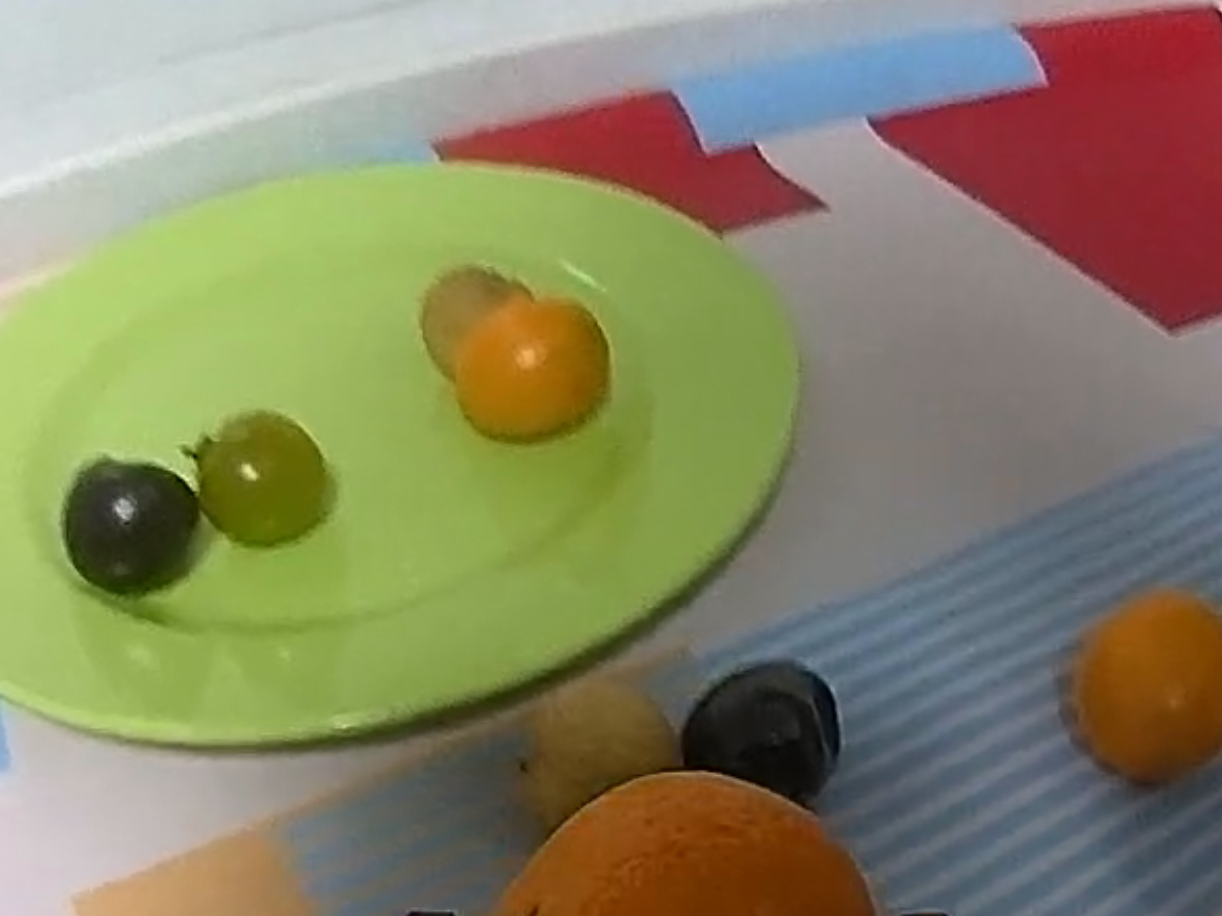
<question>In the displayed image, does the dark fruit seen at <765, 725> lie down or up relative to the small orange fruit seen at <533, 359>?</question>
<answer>down</answer>
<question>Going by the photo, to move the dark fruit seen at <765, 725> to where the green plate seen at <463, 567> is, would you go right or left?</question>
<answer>left</answer>
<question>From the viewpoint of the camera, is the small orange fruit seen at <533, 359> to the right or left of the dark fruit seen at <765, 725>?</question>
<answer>left</answer>
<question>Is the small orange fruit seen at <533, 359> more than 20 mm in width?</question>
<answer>yes</answer>
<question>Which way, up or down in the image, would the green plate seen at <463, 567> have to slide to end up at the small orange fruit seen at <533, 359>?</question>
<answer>up</answer>
